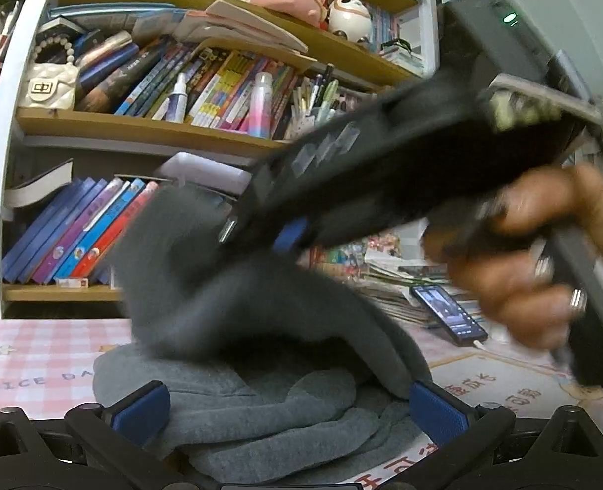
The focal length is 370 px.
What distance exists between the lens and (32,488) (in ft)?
0.14

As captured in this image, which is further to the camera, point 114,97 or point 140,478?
point 114,97

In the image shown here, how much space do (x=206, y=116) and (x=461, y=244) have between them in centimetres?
63.8

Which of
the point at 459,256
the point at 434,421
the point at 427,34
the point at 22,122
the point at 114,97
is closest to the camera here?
the point at 434,421

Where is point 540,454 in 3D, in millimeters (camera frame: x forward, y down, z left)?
(58, 43, -52)

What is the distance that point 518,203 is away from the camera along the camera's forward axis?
122mm

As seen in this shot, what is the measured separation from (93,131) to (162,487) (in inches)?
25.46

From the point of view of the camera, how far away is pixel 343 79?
897mm

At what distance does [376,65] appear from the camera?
0.84 m

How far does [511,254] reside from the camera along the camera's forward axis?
0.14m

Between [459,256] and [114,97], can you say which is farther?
[114,97]

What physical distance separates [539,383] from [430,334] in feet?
0.79

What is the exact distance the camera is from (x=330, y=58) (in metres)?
0.82

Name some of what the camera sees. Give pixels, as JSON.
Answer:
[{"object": "crumpled grey fleece garment", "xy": [261, 398]}]

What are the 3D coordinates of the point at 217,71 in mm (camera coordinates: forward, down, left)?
(684, -357, 165)

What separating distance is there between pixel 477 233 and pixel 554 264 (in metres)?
0.04

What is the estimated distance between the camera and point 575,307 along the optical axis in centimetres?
12.1

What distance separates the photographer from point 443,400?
10.6cm
